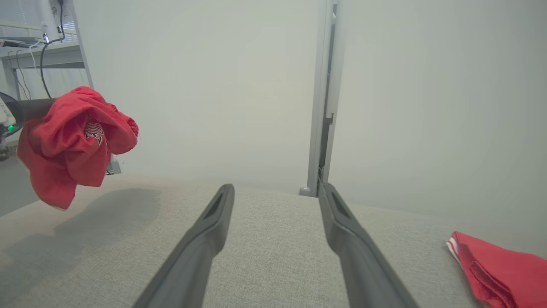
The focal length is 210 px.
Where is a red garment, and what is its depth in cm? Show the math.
Position in the image: (69, 140)
Opposite edges: (49, 111), (102, 179)
Apparent size = sqrt((102 - 49)^2 + (179 - 111)^2) = 86 px
Actual size ≈ 10.3 cm
Distance from the camera = focal length * actual size / apparent size = 210 * 10.3 / 86 = 25.2 cm
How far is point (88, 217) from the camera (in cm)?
35.4
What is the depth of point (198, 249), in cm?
6.9
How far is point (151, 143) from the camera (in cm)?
91.8
